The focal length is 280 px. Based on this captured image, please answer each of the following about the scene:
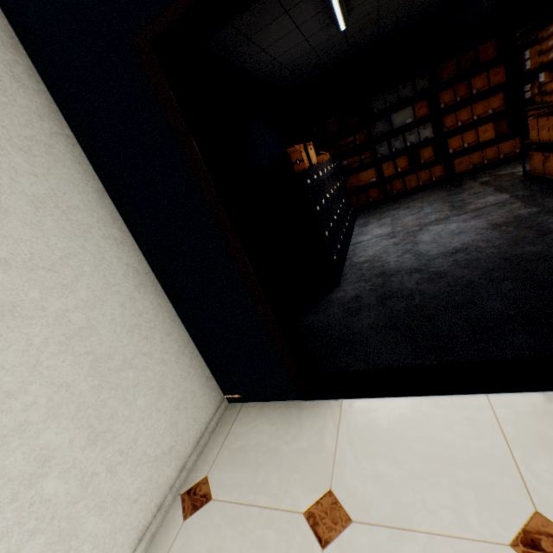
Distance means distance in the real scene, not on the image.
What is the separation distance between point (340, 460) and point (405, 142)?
607cm

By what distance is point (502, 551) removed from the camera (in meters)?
0.91

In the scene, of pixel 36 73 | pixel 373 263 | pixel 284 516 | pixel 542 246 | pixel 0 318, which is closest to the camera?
pixel 0 318

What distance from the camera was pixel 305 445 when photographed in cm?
154

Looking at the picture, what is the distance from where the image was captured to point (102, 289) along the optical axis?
4.83 ft

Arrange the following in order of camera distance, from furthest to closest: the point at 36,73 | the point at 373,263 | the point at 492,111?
the point at 492,111 → the point at 373,263 → the point at 36,73

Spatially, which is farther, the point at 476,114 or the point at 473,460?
the point at 476,114

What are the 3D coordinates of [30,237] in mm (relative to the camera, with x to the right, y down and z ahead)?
(-1102, -176, 1239)

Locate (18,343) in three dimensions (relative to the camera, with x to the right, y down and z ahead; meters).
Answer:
(-1.04, 0.27, 1.12)

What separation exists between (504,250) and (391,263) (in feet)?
3.35

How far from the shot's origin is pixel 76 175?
4.88 ft

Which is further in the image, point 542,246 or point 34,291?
point 542,246

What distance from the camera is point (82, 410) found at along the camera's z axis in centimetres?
126

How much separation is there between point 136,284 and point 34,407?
74 cm

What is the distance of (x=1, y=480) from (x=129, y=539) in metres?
0.67

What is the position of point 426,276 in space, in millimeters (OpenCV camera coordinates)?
(1441, 4, 2658)

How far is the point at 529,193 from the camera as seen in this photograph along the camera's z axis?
3.52 meters

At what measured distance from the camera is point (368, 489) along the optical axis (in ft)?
4.01

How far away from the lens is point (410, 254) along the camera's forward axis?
3252mm

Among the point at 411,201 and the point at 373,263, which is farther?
the point at 411,201

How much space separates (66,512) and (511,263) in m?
3.26

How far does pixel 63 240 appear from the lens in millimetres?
1356

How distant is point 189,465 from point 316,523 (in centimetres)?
86
